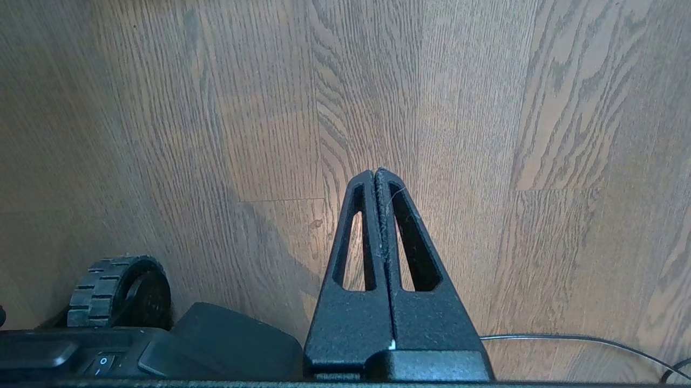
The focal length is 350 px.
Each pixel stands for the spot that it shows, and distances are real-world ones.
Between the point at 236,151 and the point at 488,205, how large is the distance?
1.134 ft

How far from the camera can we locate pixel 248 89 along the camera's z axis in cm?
41.9

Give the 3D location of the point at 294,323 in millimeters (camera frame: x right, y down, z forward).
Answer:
(-85, 206, 569)

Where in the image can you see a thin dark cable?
(566,337)

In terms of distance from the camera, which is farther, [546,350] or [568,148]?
[546,350]

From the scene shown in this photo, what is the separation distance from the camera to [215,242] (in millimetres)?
511

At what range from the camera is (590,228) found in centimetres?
48.4

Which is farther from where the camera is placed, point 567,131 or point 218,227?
point 218,227

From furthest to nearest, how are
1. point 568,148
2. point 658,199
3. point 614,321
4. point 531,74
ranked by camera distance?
point 614,321, point 658,199, point 568,148, point 531,74

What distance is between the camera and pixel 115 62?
0.409 meters

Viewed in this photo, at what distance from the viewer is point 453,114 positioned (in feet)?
1.385

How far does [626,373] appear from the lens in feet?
1.973

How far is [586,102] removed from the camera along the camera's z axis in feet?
1.359

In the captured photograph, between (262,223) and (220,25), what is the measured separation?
10.13 inches

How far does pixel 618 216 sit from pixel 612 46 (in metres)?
0.231

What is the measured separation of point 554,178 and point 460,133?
0.473ft

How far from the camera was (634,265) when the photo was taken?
514 millimetres

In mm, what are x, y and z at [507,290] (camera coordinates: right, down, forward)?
(246, 141, 526)
